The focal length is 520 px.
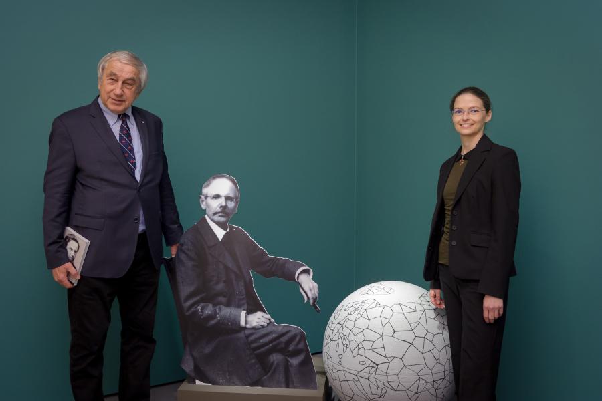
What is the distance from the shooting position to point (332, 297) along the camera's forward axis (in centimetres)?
336

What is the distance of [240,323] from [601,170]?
1740mm

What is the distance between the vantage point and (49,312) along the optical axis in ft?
8.78

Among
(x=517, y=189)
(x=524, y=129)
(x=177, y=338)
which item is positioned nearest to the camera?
(x=517, y=189)

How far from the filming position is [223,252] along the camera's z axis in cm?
267

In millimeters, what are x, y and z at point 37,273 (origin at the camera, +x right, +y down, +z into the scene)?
(-1338, 369, 2645)

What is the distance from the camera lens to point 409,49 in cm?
304

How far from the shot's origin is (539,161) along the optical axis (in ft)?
7.51

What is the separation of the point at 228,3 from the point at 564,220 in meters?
2.14

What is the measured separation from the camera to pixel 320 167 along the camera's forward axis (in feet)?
10.9

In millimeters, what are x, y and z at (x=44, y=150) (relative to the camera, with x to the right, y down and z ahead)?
(-1301, -256, 2639)

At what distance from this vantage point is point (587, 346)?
6.95 feet

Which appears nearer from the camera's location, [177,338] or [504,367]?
[504,367]

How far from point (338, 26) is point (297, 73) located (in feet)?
1.48

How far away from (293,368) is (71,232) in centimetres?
122

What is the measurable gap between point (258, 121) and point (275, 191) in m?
0.43

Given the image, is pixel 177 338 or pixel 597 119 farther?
pixel 177 338

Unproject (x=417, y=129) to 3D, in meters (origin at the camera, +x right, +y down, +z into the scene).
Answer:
(0.67, -0.41, 3.01)

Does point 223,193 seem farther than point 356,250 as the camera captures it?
No

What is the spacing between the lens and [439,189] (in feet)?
7.39

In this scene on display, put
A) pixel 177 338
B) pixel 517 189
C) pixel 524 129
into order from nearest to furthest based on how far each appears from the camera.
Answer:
pixel 517 189, pixel 524 129, pixel 177 338

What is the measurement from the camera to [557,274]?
223 cm

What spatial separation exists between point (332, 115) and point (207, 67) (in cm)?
85
